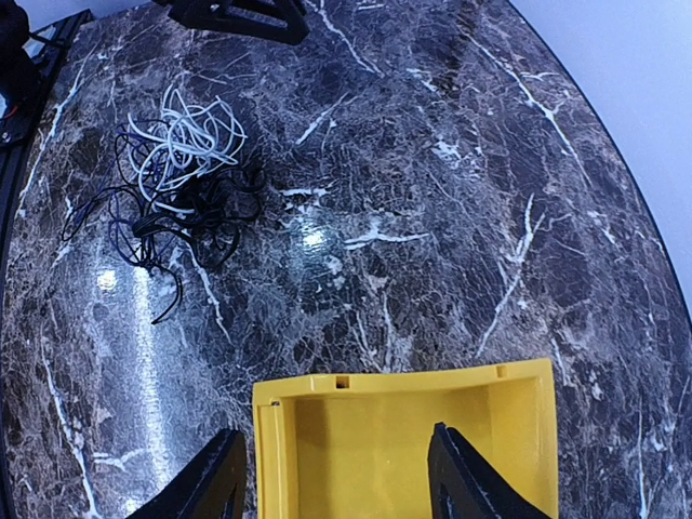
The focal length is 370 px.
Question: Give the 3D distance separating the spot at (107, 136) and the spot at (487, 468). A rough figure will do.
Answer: The distance is about 17 in.

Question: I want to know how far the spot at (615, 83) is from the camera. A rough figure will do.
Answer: 14 in, roughly.

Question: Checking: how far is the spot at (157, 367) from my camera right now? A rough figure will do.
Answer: Roughly 10 in from the viewpoint.

